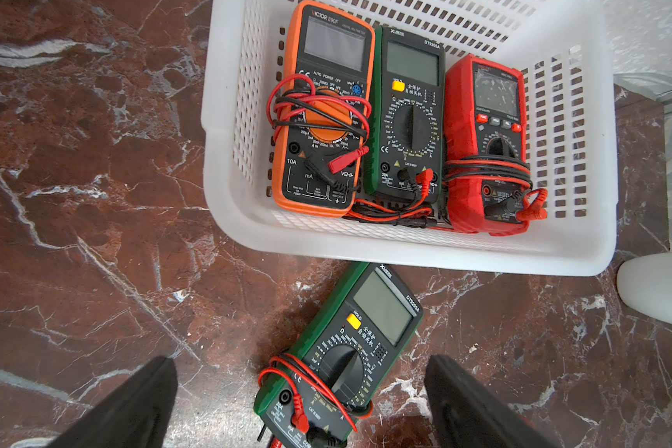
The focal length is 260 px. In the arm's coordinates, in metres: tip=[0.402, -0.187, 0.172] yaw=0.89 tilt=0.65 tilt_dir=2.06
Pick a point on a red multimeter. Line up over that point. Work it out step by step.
Red multimeter: pixel (489, 181)
Where the gripper would land: (252, 299)
Offset right in the image ≈ 0.221 m
Offset up in the image ≈ 0.104 m
Image right, in the arm's axes = (cos(yaw), sin(yaw)) = (cos(0.89), sin(0.89)) = (0.629, 0.777)
Image up, in the arm's axes = (-sin(yaw), cos(yaw)) = (-0.777, 0.629)
Move = offset right × image right + offset up × image up = 0.221 × (0.629, 0.777) + 0.104 × (-0.777, 0.629) = (0.058, 0.237) m
Goal = tip + move = (0.402, -0.187) + (0.058, 0.237) = (0.460, 0.050) m
Length of the move = √(0.058² + 0.237²) = 0.244 m
Lined up before the move (within 0.02 m)? 0.244 ≥ 0.02, so no
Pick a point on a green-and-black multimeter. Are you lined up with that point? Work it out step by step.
Green-and-black multimeter: pixel (406, 143)
Where the gripper would land: (252, 299)
Offset right in the image ≈ 0.145 m
Offset up in the image ≈ 0.140 m
Image right, in the arm's axes = (cos(yaw), sin(yaw)) = (cos(0.89), sin(0.89)) = (0.629, 0.777)
Image up, in the arm's axes = (-sin(yaw), cos(yaw)) = (-0.777, 0.629)
Move = offset right × image right + offset up × image up = 0.145 × (0.629, 0.777) + 0.140 × (-0.777, 0.629) = (-0.018, 0.201) m
Goal = tip + move = (0.402, -0.187) + (-0.018, 0.201) = (0.384, 0.014) m
Length of the move = √((-0.018)² + 0.201²) = 0.202 m
Lined up (within 0.02 m)? 0.202 ≥ 0.02, so no
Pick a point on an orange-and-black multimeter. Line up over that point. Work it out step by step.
Orange-and-black multimeter: pixel (329, 39)
Where the gripper would land: (252, 299)
Offset right in the image ≈ 0.058 m
Offset up in the image ≈ 0.218 m
Image right, in the arm's axes = (cos(yaw), sin(yaw)) = (cos(0.89), sin(0.89)) = (0.629, 0.777)
Image up, in the arm's axes = (-sin(yaw), cos(yaw)) = (-0.777, 0.629)
Move = offset right × image right + offset up × image up = 0.058 × (0.629, 0.777) + 0.218 × (-0.777, 0.629) = (-0.133, 0.182) m
Goal = tip + move = (0.402, -0.187) + (-0.133, 0.182) = (0.269, -0.005) m
Length of the move = √((-0.133)² + 0.182²) = 0.225 m
Lined up before the move (within 0.02 m)? 0.225 ≥ 0.02, so no
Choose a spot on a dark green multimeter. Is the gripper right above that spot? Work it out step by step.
Dark green multimeter: pixel (352, 343)
Where the gripper would land: (252, 299)
Offset right in the image ≈ 0.085 m
Offset up in the image ≈ -0.035 m
Image right, in the arm's axes = (cos(yaw), sin(yaw)) = (cos(0.89), sin(0.89)) = (0.629, 0.777)
Image up, in the arm's axes = (-sin(yaw), cos(yaw)) = (-0.777, 0.629)
Move = offset right × image right + offset up × image up = 0.085 × (0.629, 0.777) + (-0.035) × (-0.777, 0.629) = (0.081, 0.044) m
Goal = tip + move = (0.402, -0.187) + (0.081, 0.044) = (0.483, -0.143) m
Length of the move = √(0.081² + 0.044²) = 0.092 m
Lined up (within 0.02 m)? 0.092 ≥ 0.02, so no
